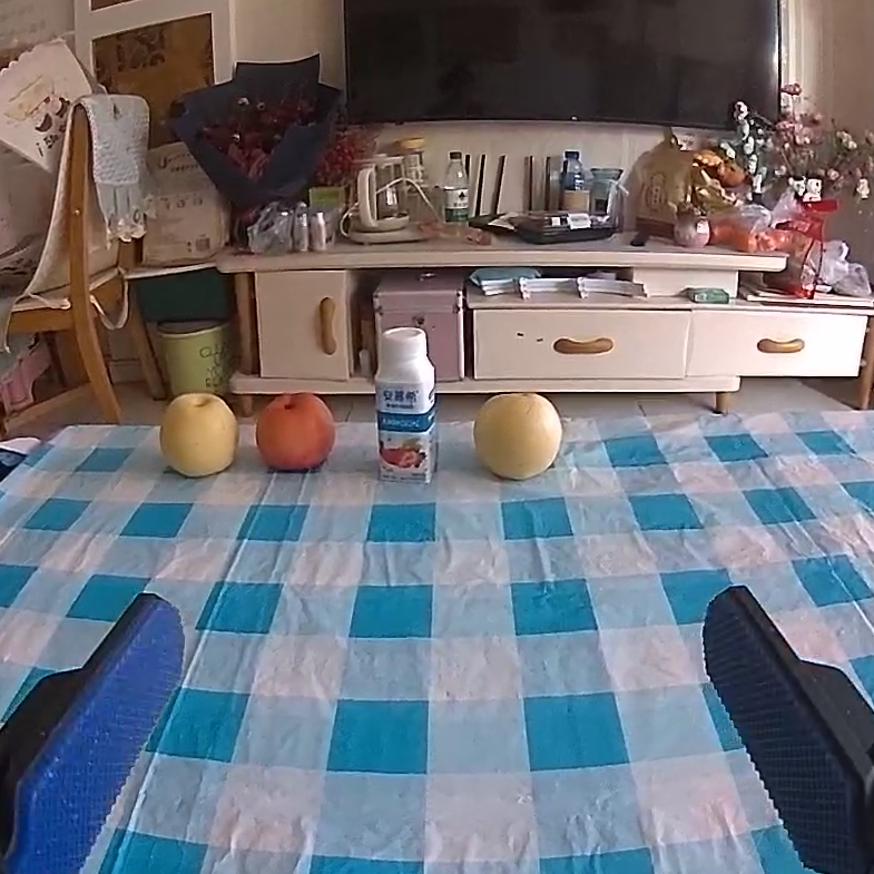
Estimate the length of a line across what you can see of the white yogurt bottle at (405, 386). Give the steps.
Actual size ≈ 14.0 cm
Edges: (405, 326), (405, 480)
Size in pixels = 480 − 326 = 154 px
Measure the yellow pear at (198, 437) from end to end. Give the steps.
Actual size ≈ 8.2 cm
Edges: (198, 392), (198, 478)
Size in pixels = 478 − 392 = 86 px
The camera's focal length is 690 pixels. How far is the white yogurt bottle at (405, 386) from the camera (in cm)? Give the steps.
Depth = focal length × actual size / size in pixels = 690 × 14.0 / 154 = 62.7 cm
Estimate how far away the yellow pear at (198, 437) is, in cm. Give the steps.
Depth = focal length × actual size / size in pixels = 690 × 8.2 / 86 = 65.8 cm
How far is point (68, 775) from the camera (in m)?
0.070
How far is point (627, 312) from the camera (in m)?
1.648
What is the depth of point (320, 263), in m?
1.625
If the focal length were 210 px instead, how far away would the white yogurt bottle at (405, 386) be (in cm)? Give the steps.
Depth = focal length × actual size / size in pixels = 210 × 14.0 / 154 = 19.1 cm
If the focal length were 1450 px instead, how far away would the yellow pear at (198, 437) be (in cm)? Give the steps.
Depth = focal length × actual size / size in pixels = 1450 × 8.2 / 86 = 138.3 cm
